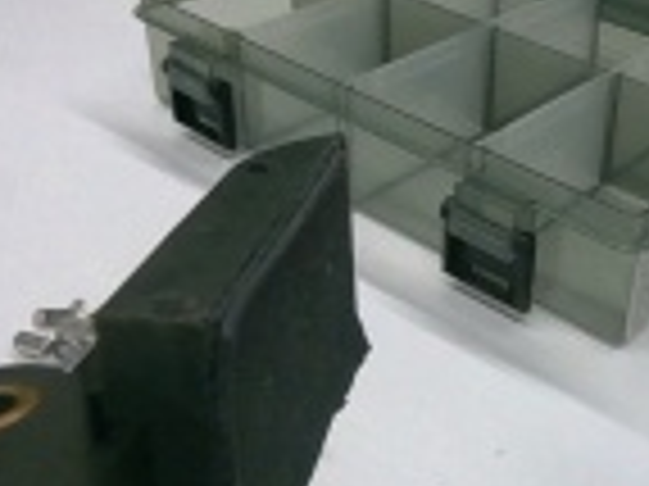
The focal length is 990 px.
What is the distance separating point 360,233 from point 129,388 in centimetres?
21.9

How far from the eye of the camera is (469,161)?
0.246 meters

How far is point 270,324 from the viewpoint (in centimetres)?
7.8

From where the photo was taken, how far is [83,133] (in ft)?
1.128

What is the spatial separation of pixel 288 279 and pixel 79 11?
14.66 inches

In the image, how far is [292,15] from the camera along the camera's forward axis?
0.317 m

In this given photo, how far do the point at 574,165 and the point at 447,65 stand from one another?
2.03 inches

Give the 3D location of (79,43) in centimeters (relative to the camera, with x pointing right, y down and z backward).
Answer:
(-9.0, -7.7, -40.2)

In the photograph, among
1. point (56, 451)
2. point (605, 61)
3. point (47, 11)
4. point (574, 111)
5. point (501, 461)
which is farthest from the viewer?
point (47, 11)

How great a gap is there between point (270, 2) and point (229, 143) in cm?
7.7

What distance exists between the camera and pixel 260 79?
0.299 m

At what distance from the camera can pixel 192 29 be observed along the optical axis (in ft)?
1.033

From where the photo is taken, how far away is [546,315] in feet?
0.840

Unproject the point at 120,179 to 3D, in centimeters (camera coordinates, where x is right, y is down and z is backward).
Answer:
(-5.9, -2.0, -32.0)

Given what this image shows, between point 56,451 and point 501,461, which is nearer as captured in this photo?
point 56,451

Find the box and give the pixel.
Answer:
[524,84]

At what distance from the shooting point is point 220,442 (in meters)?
0.072

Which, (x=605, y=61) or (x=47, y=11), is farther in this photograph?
(x=47, y=11)
